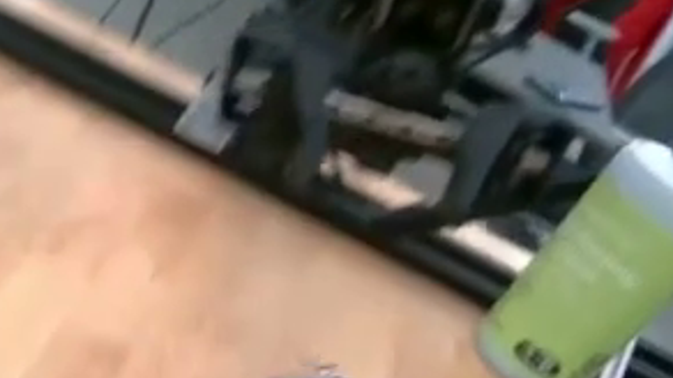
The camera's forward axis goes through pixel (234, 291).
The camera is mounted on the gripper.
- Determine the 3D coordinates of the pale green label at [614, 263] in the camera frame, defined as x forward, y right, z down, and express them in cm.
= (58.1, 29.7, -2.1)
